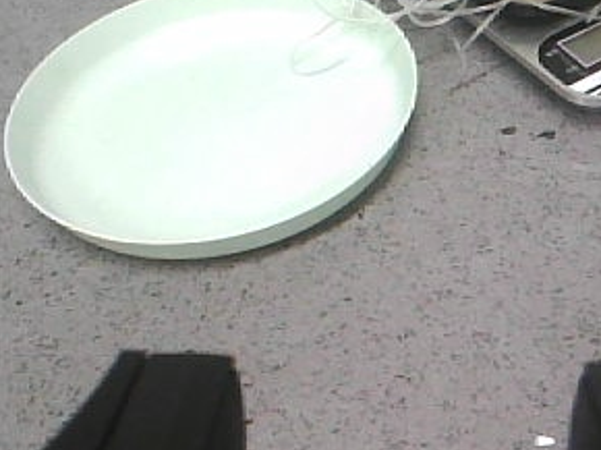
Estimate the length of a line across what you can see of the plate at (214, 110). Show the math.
Real size ≈ 17.9 cm
Edges: (4, 161), (419, 78)
Apparent size = √((419 − 4)² + (161 − 78)²) = 423 px
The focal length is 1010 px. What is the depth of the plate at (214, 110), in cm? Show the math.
Depth = focal length × real size ÷ apparent size = 1010 × 17.9 ÷ 423 = 42.7 cm
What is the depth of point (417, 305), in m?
0.38
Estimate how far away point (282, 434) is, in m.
0.35
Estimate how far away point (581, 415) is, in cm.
11.0
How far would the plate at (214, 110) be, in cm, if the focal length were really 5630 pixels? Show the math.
Depth = focal length × real size ÷ apparent size = 5630 × 17.9 ÷ 423 = 238.2 cm
